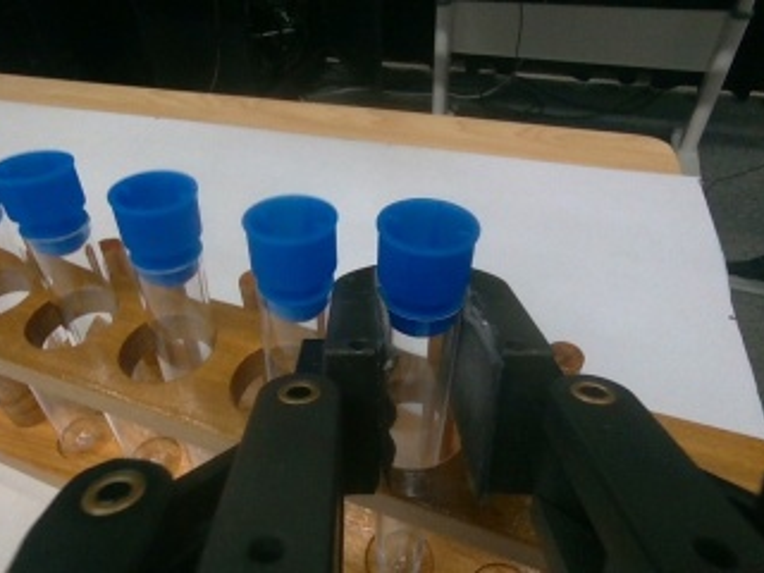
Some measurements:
> Give the position of the blue-capped test tube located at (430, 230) in the camera frame (x right, y down, z forward), in m.
(0.009, -0.008, 0.072)
